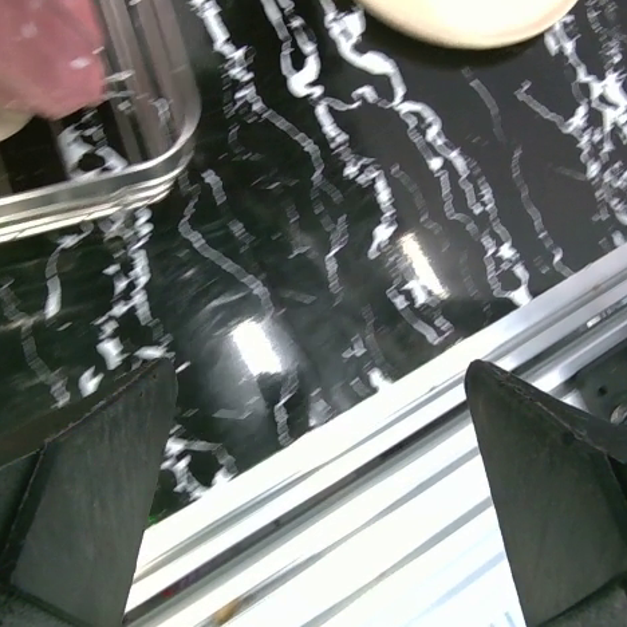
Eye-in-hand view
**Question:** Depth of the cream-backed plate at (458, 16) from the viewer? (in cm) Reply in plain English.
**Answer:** It's roughly 32.3 cm from the lens.

